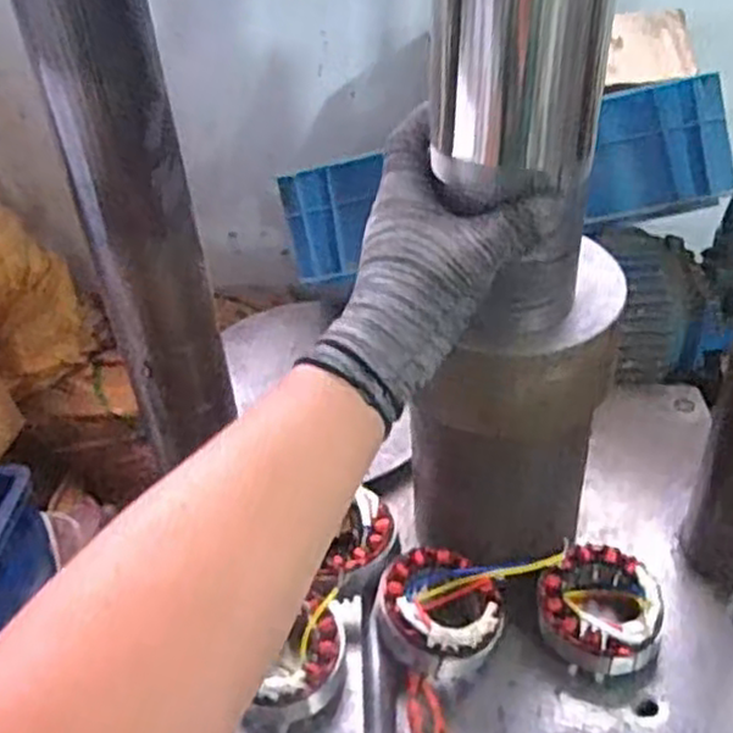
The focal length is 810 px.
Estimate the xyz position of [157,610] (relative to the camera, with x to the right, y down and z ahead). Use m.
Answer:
(-0.077, 0.090, 0.311)

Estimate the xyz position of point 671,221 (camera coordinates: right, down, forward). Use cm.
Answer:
(35.8, -17.1, 93.5)

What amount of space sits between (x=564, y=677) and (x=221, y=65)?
79.1 centimetres

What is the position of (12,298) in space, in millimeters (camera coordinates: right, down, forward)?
(-472, -93, 1085)

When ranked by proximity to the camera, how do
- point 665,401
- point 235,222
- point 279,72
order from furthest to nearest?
point 235,222 → point 279,72 → point 665,401

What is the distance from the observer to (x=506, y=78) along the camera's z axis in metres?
0.40

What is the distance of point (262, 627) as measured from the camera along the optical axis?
0.34 m

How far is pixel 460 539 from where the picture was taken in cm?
62.3

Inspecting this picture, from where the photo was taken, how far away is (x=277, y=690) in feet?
1.81

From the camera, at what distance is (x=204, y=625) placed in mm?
322

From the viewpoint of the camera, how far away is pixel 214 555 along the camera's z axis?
0.33m

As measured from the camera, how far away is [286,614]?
36.0cm

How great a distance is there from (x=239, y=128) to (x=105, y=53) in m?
0.68

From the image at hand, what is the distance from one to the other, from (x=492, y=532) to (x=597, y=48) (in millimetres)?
343

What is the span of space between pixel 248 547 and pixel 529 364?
20.6 cm

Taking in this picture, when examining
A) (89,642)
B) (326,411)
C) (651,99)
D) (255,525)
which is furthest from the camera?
(651,99)

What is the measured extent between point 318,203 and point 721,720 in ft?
1.84

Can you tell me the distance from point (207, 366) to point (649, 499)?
0.40m

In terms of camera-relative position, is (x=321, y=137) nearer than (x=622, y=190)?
No

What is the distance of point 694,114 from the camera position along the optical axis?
2.394 ft

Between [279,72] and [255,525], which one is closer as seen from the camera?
[255,525]

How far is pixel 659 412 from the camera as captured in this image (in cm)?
78.0
